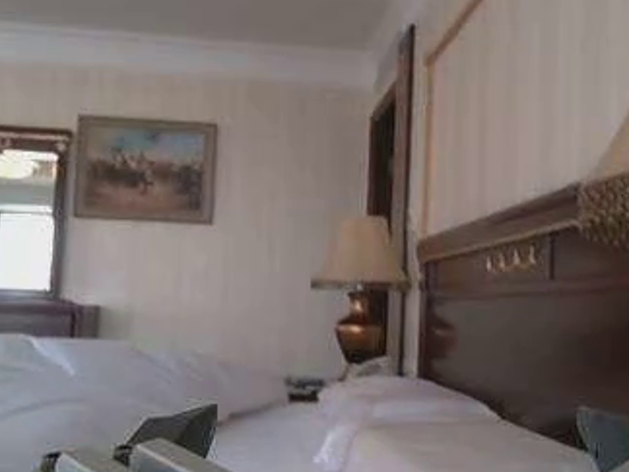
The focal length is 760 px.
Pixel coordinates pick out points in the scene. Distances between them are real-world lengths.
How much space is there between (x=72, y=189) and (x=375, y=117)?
70.77 inches

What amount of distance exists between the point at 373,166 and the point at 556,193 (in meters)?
2.918

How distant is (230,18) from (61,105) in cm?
112.7

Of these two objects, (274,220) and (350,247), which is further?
(274,220)

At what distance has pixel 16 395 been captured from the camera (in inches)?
52.60

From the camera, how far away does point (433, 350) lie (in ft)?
8.752

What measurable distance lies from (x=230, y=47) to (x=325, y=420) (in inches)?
116.36

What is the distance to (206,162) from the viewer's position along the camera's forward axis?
4.545 meters

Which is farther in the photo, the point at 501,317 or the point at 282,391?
the point at 282,391

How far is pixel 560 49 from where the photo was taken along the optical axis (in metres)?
1.791

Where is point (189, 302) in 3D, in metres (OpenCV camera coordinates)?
(-0.716, 0.385, 4.461)

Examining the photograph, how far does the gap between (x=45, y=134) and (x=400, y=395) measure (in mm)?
3095

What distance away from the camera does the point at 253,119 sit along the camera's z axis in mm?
4595

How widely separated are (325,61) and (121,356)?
10.932 ft

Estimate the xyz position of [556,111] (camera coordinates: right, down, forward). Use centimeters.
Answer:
(58.1, -29.7, 179.2)

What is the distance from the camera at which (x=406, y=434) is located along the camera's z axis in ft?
4.613

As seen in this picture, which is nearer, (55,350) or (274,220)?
(55,350)

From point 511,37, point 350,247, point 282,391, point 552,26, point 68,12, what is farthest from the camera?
point 68,12

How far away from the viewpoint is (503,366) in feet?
6.419

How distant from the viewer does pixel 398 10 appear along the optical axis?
382.8 centimetres

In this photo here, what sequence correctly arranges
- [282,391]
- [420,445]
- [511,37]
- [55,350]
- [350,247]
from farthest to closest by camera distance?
[350,247] → [282,391] → [511,37] → [55,350] → [420,445]

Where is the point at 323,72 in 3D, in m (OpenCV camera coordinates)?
(0.061, -0.992, 4.662)

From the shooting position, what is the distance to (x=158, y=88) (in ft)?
14.966
